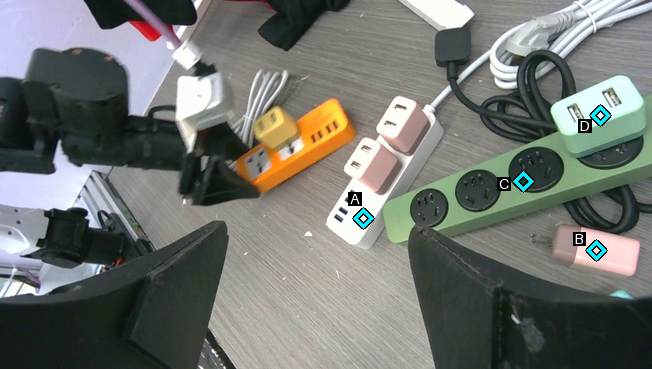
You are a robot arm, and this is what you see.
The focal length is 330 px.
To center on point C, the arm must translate right.
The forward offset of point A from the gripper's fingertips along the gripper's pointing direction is 114 millimetres.
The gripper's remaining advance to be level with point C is 85 millimetres.
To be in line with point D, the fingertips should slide 167 millimetres right.
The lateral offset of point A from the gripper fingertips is 46 millimetres right.
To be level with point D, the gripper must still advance 74 millimetres.
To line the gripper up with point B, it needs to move 191 millimetres right.
